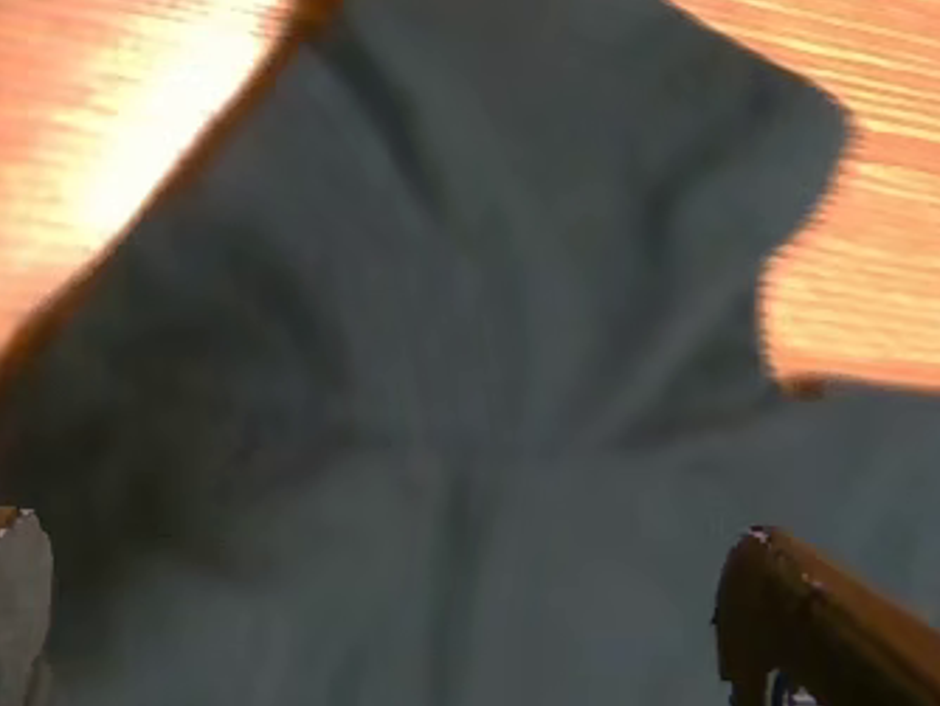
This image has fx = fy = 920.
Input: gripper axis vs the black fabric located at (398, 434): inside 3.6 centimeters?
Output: nope
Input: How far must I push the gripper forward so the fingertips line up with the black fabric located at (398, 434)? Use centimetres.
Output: approx. 12.2 centimeters
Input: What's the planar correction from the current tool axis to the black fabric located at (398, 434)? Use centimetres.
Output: right 0.2 centimeters and down 8.0 centimeters
